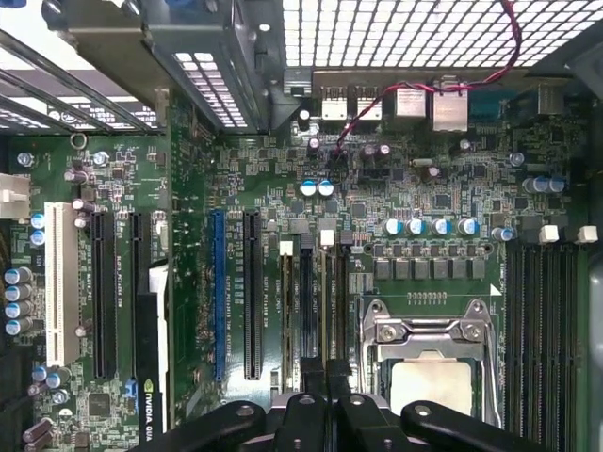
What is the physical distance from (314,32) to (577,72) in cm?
11.6

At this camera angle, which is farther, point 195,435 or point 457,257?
point 457,257

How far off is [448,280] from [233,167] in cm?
13.4

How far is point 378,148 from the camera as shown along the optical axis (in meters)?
0.197

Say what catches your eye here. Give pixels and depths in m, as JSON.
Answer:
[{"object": "motherboard", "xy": [189, 160], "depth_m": 0.153}]

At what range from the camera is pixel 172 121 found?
13.5 centimetres

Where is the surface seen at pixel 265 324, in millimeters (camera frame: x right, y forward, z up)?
(-19, 206, -51)

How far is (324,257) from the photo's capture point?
0.202 m

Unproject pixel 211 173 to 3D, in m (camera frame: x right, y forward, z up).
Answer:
(-0.045, 0.192, 0.030)

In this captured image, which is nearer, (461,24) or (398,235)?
(461,24)

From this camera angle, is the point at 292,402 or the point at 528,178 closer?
the point at 292,402

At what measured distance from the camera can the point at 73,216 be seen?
0.198 metres

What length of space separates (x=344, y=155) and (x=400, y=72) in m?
0.050

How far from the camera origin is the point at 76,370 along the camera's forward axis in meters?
0.206

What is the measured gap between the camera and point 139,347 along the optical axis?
0.137m

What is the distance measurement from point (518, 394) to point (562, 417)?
0.028m

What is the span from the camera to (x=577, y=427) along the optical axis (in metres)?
0.204

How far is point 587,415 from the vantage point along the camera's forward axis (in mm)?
205
